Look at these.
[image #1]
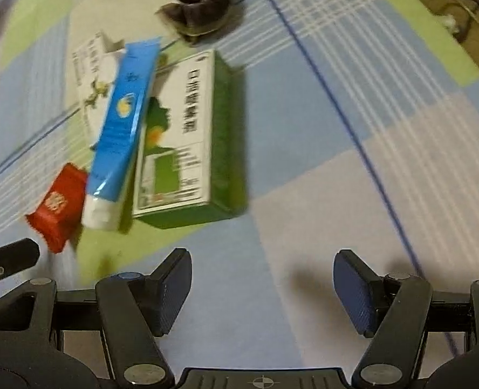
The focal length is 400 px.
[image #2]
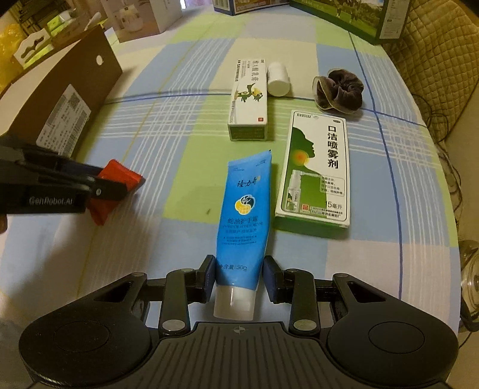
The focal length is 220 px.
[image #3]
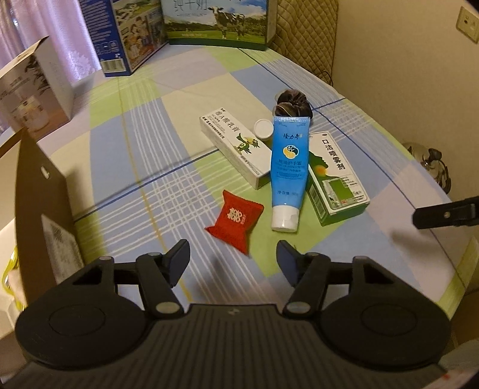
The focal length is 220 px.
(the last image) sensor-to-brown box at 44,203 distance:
6.8 in
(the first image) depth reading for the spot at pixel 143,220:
9.7 in
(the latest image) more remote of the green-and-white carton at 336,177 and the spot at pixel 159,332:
the green-and-white carton at 336,177
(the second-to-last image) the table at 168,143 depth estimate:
9.0 in
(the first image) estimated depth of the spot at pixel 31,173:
14.1 in
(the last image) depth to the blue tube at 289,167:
9.2 in
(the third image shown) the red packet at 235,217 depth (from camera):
8.3 in
